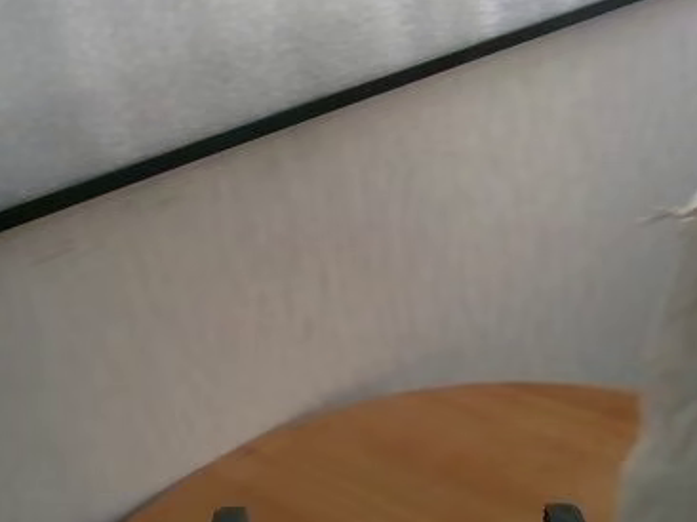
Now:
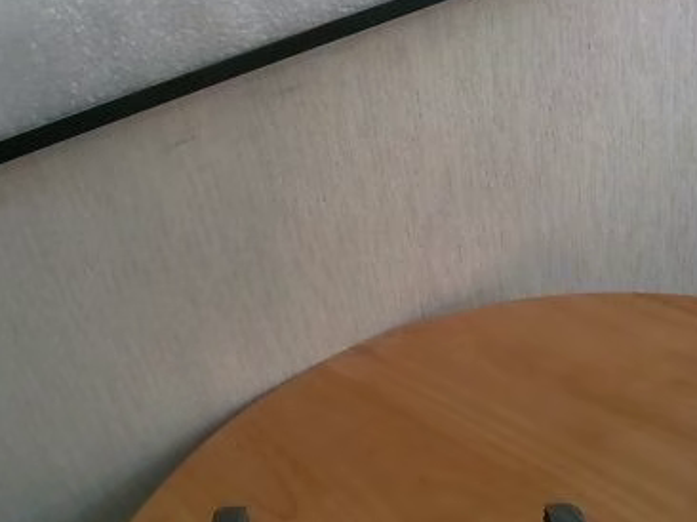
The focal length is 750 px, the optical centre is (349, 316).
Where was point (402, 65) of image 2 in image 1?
[275, 177]
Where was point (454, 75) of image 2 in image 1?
[324, 185]
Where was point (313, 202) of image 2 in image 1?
[192, 308]
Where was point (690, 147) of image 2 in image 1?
[547, 244]
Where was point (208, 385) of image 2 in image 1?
[88, 497]
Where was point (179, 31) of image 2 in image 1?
[52, 150]
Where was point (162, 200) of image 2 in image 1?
[37, 313]
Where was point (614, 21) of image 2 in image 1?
[469, 134]
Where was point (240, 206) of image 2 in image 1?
[118, 315]
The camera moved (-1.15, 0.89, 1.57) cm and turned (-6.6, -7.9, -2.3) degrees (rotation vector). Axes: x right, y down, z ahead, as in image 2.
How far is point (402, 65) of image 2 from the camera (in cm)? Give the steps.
Match in image 1: (275, 177)
Lens distortion: small
With the camera's turn undone = (275, 177) rotated by (6.6, 7.9, 2.3) degrees = (386, 85)
Parallax in y = 85 - 65 = 20 px
Pixels from centre = 85 - 316 = -231 px
Depth = (focal length · move down - pixels from centre · move ahead) / parallax = (750 · 0.89 - (-231) · 1.57) / 20 = (667.5 - (-362.67)) / 20 = 1030.17 / 20 = 51.5 cm
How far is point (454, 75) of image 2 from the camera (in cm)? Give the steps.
Match in image 1: (324, 185)
Lens distortion: small
With the camera's turn undone = (324, 185) rotated by (6.6, 7.9, 2.3) degrees = (436, 94)
Parallax in y = 94 - 75 = 19 px
Pixels from centre = 94 - 316 = -222 px
Depth = (focal length · move down - pixels from centre · move ahead) / parallax = (750 · 0.89 - (-222) · 1.57) / 19 = (667.5 - (-348.54)) / 19 = 1016.04 / 19 = 53.5 cm
